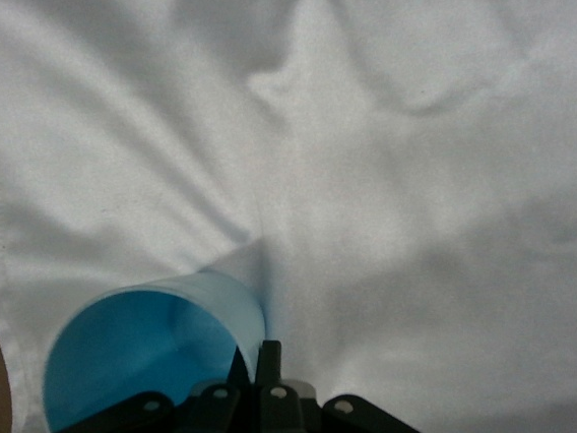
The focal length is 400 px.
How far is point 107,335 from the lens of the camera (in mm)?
169

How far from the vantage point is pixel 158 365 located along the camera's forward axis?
193 mm

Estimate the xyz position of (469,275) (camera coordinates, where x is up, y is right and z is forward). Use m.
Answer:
(-0.031, 0.094, 0.203)

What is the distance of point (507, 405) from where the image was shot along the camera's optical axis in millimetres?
201

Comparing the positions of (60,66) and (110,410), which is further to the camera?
(60,66)

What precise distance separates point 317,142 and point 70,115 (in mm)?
131

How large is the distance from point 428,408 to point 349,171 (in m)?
0.13

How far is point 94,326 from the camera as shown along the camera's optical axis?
16.4 cm

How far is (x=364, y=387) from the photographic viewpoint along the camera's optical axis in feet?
0.67

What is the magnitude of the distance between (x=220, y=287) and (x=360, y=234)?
0.250 ft

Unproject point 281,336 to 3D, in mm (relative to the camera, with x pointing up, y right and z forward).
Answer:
(-63, -3, 205)

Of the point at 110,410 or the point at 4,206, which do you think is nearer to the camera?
the point at 110,410

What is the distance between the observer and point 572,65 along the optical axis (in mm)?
200

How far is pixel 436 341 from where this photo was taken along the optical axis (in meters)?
0.20

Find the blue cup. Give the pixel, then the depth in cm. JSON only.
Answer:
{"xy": [138, 354], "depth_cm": 18.5}

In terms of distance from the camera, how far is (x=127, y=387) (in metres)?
0.17

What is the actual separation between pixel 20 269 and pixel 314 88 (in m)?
0.18
